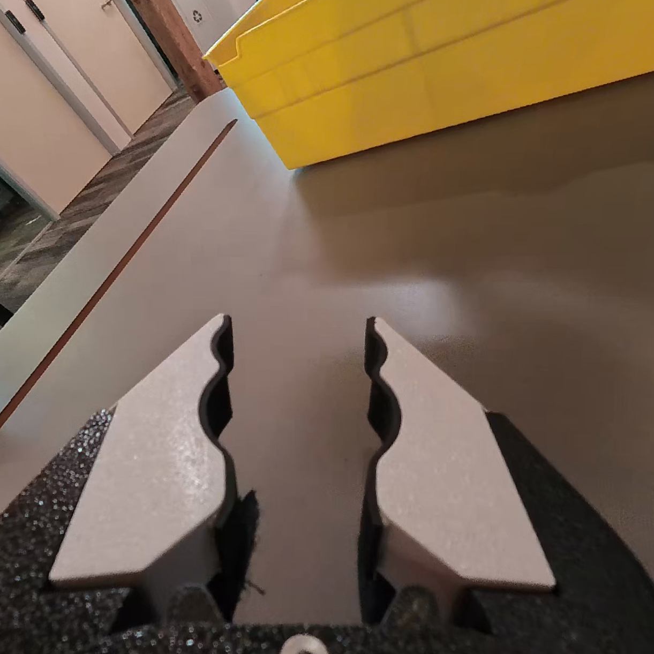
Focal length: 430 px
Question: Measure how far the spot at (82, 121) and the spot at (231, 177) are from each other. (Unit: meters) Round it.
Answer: Around 4.42 meters.

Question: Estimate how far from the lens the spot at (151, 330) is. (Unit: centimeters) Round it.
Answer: Looks like 32 centimeters.

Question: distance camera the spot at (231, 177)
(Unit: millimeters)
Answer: Looks like 450 millimeters.

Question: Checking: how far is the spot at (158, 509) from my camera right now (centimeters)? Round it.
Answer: 7 centimeters, roughly.

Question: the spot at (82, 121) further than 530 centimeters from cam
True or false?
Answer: false

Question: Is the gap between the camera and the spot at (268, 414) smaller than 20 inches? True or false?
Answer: true

